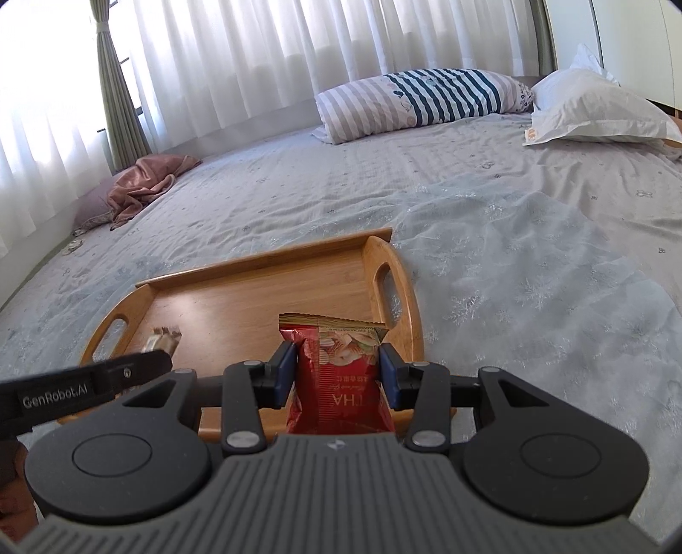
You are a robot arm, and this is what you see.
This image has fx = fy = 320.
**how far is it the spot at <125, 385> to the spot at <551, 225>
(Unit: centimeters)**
45

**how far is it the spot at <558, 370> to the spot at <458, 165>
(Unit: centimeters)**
53

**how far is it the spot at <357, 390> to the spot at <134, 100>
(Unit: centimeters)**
191

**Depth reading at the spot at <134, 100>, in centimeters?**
130

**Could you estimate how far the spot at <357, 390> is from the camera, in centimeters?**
12

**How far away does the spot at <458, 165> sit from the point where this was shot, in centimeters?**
61

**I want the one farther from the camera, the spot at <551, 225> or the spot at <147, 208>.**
spot at <147, 208>

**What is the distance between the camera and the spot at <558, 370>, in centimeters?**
19

